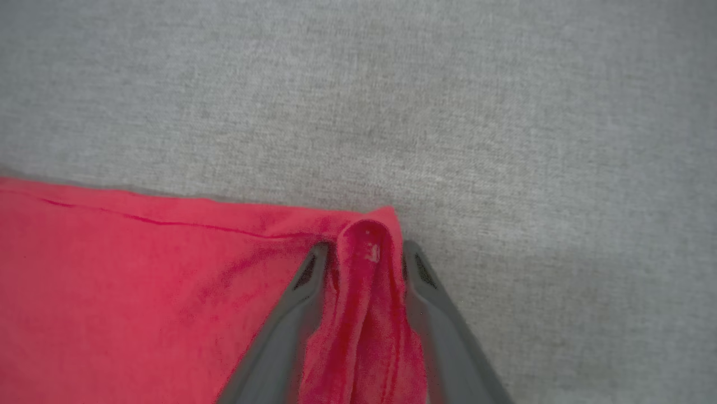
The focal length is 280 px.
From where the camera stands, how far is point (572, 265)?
0.379ft

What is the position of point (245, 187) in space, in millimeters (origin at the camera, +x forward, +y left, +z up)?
(120, 49, 6)

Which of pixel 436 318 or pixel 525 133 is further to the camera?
pixel 525 133

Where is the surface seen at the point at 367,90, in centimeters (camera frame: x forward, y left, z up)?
(12.9, -0.5, 5.1)

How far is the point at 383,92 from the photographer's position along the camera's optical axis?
128 mm

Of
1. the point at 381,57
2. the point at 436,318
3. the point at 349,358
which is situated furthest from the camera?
the point at 381,57

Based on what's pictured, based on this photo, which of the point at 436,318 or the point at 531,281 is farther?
the point at 531,281

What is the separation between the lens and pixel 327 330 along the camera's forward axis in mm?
105

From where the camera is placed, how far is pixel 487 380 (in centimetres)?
5.8

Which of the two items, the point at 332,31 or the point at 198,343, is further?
the point at 332,31

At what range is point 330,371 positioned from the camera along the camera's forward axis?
104 mm

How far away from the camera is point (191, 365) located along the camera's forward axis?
107mm

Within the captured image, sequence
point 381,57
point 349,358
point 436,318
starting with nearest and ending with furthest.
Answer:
1. point 436,318
2. point 349,358
3. point 381,57

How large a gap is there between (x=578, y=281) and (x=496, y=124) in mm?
76

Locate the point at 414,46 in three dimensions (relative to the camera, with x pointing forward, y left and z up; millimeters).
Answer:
(134, -28, 75)

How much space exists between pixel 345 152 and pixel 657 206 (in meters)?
0.145

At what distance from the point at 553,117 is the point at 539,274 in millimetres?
72

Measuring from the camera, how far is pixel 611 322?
11.2 cm

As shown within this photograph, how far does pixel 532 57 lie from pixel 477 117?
0.149 feet

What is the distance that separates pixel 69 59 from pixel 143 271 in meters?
0.121

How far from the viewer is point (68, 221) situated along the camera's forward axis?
0.117 meters

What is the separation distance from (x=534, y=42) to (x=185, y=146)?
17.6cm

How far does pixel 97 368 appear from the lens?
0.106m
